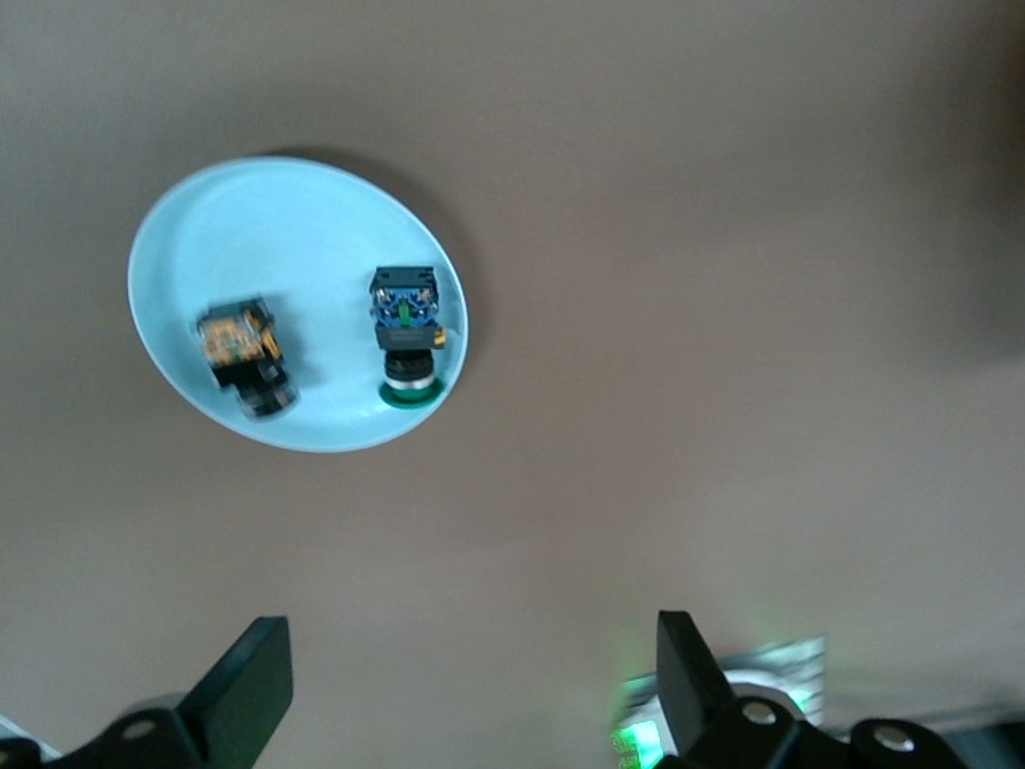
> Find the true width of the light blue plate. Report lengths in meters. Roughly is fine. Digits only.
0.18
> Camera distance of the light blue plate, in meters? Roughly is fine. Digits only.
0.34
